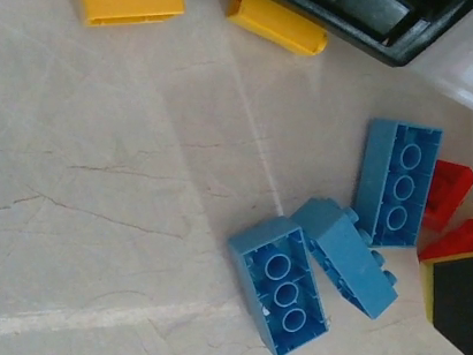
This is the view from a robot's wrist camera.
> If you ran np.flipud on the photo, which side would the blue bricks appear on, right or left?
Right.
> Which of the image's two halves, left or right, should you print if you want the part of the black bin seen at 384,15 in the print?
Right.
